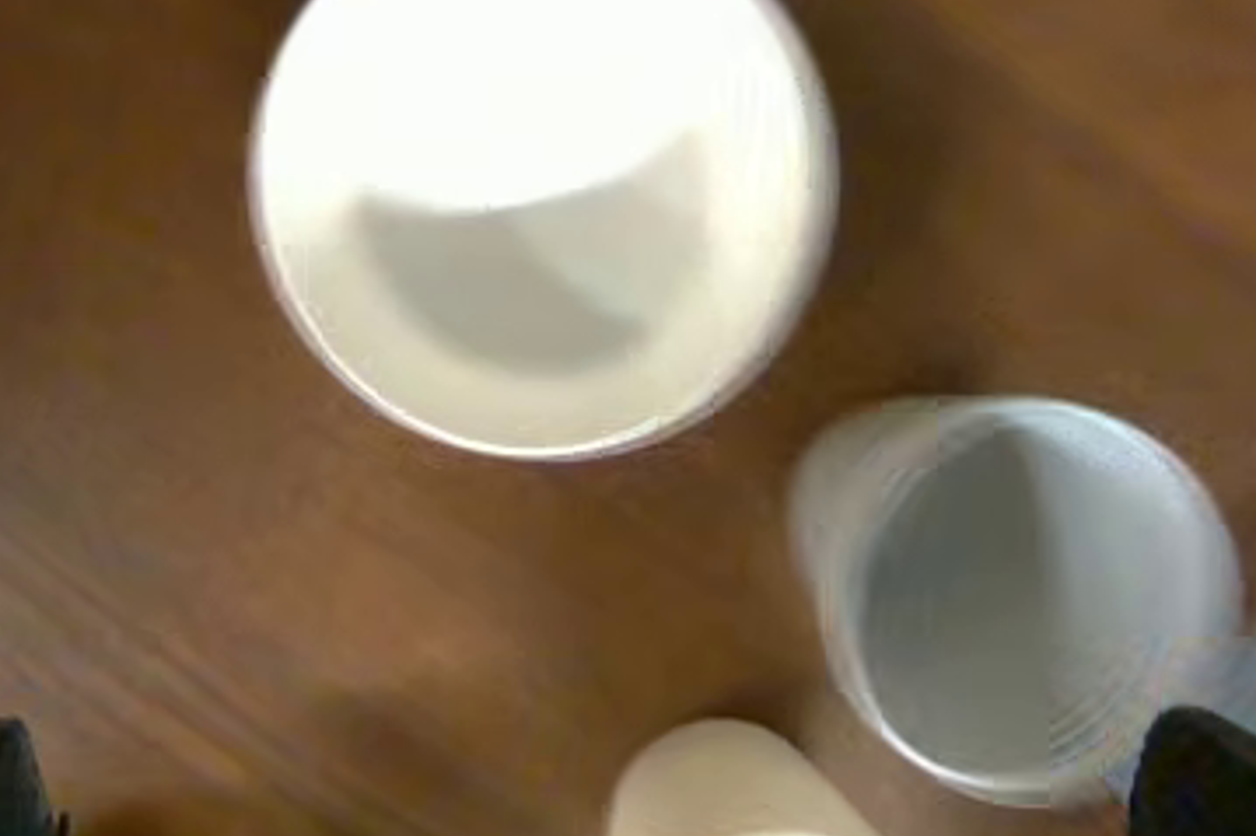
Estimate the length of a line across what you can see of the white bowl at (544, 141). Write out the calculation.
Real span ≈ 12.1 cm
Edge pixels: (253, 171), (834, 171)
Span in the image = 834 − 253 = 581 px
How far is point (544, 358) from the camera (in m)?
0.283
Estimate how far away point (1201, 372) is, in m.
0.297
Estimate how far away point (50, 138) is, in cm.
27.5
